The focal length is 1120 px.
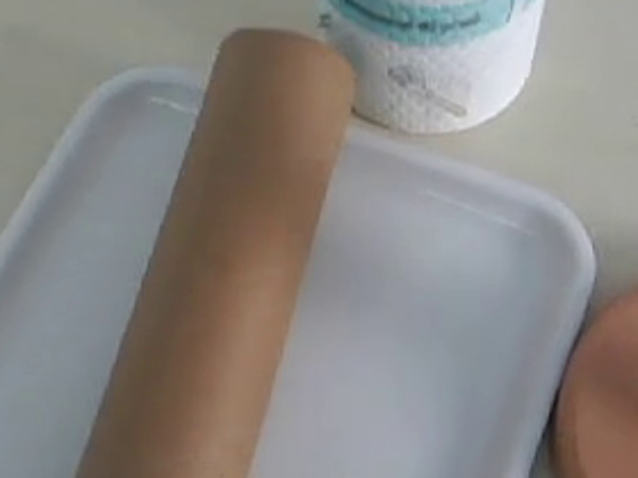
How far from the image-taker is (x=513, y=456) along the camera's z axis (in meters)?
0.355

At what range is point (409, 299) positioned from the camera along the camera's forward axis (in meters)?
0.390

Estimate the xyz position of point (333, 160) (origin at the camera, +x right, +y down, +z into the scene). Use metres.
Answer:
(0.005, -0.026, 0.376)

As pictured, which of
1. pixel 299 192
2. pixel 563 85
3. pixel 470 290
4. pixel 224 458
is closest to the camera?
pixel 224 458

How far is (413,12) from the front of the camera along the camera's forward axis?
0.359 m

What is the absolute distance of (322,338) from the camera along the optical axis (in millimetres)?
384

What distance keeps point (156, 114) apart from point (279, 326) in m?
0.120

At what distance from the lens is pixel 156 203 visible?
1.346ft

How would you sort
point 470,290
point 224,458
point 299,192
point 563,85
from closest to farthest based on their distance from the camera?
point 224,458 → point 299,192 → point 470,290 → point 563,85

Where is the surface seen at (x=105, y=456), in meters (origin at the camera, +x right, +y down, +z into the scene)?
(-0.061, 0.062, 0.318)

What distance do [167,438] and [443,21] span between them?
15.7 centimetres

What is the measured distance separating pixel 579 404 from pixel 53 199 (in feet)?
0.648

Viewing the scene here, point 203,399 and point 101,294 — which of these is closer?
point 203,399

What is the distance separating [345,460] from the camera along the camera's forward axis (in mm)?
364

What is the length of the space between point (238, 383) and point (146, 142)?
0.128 metres

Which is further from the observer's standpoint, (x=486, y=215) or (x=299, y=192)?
(x=486, y=215)

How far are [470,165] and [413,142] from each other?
0.028m

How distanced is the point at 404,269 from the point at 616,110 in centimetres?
10.6

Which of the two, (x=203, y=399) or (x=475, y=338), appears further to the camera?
(x=475, y=338)

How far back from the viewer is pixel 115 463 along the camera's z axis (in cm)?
31.6

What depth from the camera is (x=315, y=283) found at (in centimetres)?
39.4

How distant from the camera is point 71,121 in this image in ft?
1.378

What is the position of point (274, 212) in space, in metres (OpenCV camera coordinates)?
(-0.014, -0.008, 0.351)
